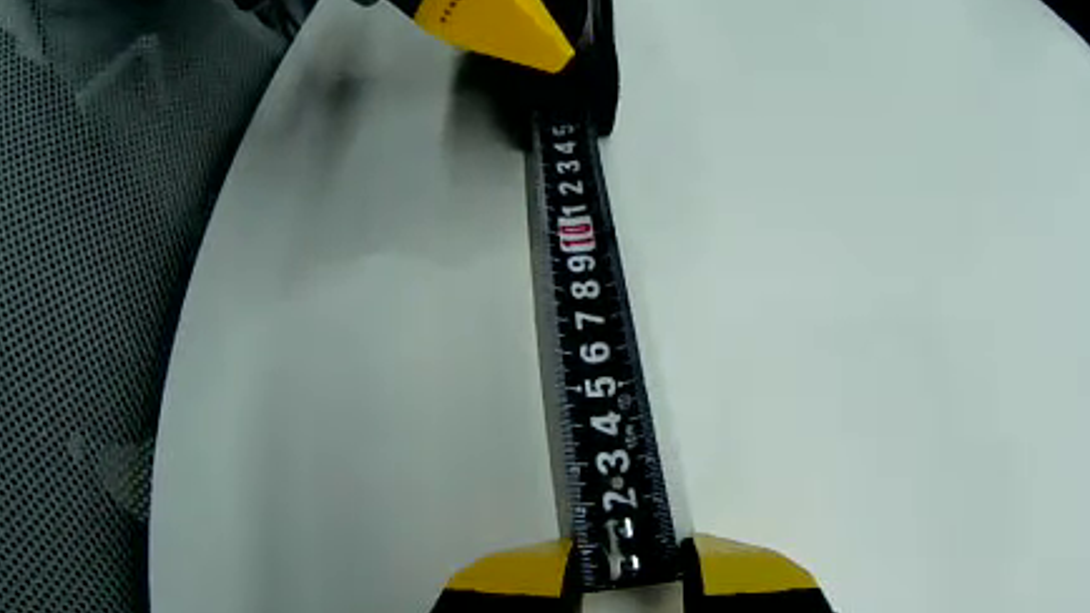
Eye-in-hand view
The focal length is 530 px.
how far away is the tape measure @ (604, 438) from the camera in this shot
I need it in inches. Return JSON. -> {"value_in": 5.0}
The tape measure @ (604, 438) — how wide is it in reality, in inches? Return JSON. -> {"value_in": 1.0}
